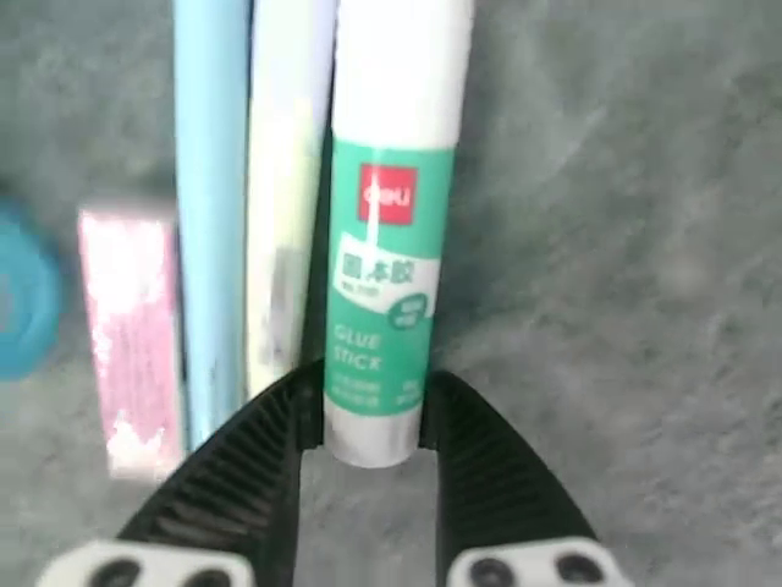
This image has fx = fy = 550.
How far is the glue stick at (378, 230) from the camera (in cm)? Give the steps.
Actual size ≈ 1.9 cm
Opposite edges: (329, 227), (443, 235)
Size in the image = √((443 - 329)² + (235 - 227)²) = 114 px
Depth = focal length · actual size / size in the image = 550 · 1.9 / 114 = 9.2 cm
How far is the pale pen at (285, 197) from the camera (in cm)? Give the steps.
Actual size ≈ 1.2 cm
Opposite edges: (248, 195), (315, 199)
Size in the image = √((315 - 248)² + (199 - 195)²) = 67 px
Depth = focal length · actual size / size in the image = 550 · 1.2 / 67 = 9.9 cm
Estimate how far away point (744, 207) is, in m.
0.106
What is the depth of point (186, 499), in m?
0.087
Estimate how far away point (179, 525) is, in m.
0.082
